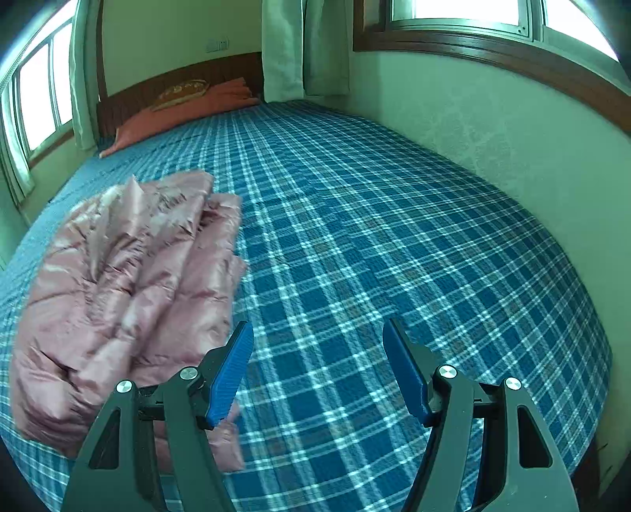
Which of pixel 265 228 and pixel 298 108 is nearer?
pixel 265 228

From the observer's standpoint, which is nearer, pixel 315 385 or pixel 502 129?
pixel 315 385

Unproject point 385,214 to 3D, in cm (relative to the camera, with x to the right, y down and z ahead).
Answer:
(9.0, -6.7, 31.8)

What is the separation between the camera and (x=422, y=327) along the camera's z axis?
199mm

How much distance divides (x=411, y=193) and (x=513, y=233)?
0.187 metres

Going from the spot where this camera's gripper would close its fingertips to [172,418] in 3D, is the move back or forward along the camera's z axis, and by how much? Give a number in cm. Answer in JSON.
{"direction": "back", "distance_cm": 8.3}

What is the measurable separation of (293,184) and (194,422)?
0.375 metres

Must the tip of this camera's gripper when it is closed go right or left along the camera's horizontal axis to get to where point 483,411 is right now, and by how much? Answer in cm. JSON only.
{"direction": "right", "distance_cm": 5.4}

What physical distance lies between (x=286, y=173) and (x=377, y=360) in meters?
0.349

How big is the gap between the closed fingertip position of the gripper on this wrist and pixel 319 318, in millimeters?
82

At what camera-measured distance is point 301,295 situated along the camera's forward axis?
228 millimetres

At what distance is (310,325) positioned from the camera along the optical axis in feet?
0.674

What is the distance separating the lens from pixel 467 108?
39.4 centimetres

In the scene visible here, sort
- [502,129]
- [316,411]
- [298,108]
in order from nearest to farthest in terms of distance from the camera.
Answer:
[316,411] → [502,129] → [298,108]

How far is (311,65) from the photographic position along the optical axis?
26.16 inches

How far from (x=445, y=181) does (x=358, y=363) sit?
386 mm

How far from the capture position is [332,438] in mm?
138

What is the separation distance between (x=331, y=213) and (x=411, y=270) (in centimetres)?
13.4

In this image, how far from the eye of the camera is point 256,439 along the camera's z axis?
0.137 metres

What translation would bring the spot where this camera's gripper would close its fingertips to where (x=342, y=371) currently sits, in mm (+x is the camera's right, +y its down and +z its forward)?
(17, 48, 47)

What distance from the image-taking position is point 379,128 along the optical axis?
0.638 metres

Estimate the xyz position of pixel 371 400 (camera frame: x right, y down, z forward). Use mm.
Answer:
(39, 103, 158)

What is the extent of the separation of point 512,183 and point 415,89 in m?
0.374

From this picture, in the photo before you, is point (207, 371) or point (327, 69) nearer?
point (207, 371)

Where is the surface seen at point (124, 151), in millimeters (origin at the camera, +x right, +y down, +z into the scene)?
(-988, -568, 832)

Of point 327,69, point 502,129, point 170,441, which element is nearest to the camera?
point 170,441

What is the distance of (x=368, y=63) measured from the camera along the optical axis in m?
0.627
